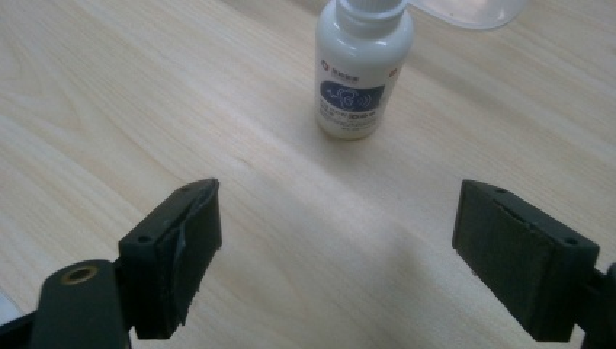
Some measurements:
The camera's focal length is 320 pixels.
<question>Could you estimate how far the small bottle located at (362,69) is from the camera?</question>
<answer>0.095 m</answer>
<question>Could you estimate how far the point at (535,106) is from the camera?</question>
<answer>0.145 m</answer>
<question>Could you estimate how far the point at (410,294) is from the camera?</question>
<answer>0.119 m</answer>
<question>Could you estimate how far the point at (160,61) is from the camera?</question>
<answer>0.156 m</answer>
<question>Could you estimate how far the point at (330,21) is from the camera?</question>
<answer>0.093 m</answer>
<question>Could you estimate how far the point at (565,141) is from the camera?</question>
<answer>0.139 m</answer>
